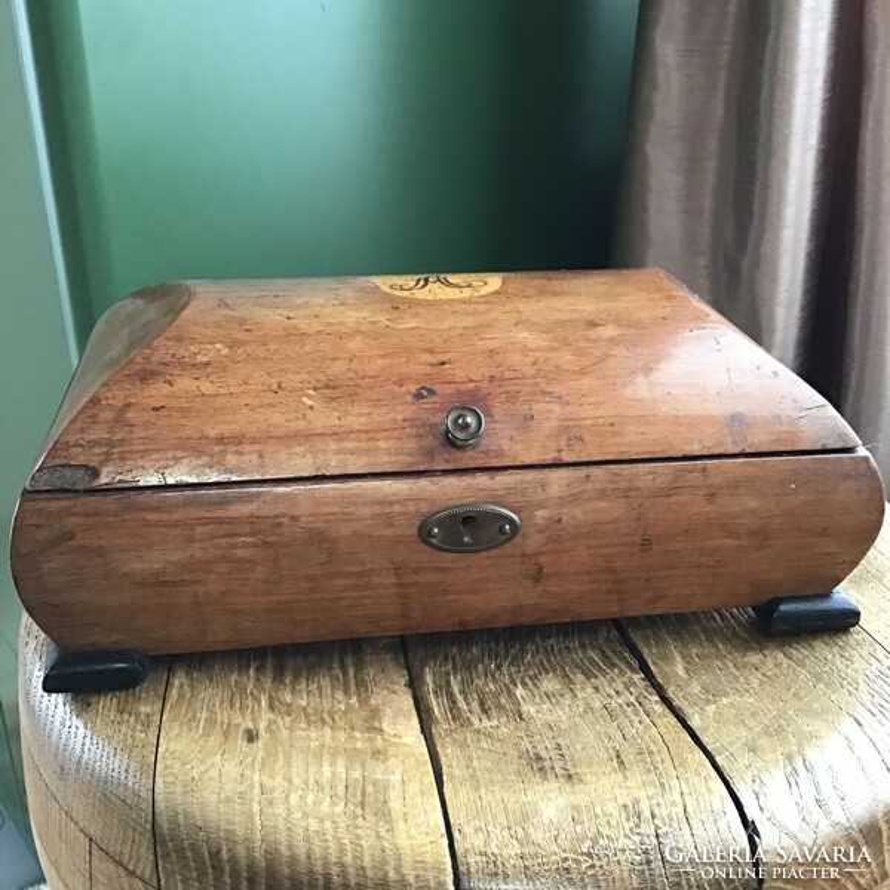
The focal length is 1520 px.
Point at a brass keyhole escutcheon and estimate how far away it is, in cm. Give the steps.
Position in the image: (469, 528)
Edge pixels: (419, 533), (521, 524)
Size in the image = √((521 - 419)² + (533 - 524)²) = 102 px
True size ≈ 3.5 cm
Depth = focal length × true size / size in the image = 1520 × 3.5 / 102 = 52.2 cm
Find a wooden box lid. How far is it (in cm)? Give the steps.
Position in the image: (414, 371)
Edge pixels: (70, 389), (812, 389)
Size in the image = 812 - 70 = 742 px
True size ≈ 26.2 cm
Depth = focal length × true size / size in the image = 1520 × 26.2 / 742 = 53.7 cm
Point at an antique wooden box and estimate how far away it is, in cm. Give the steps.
Position in the image: (427, 466)
Edge pixels: (30, 478), (861, 448)
Size in the image = √((861 - 30)² + (478 - 448)²) = 832 px
True size ≈ 29.0 cm
Depth = focal length × true size / size in the image = 1520 × 29.0 / 832 = 53.0 cm
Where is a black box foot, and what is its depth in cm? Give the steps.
Position in the image: (807, 614)
Edge pixels: (758, 617), (858, 610)
Size in the image = √((858 - 758)² + (617 - 610)²) = 100 px
True size ≈ 3.7 cm
Depth = focal length × true size / size in the image = 1520 × 3.7 / 100 = 56.2 cm
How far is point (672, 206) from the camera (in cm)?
70.5
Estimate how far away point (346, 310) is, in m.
0.56
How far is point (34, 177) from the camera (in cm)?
67.6
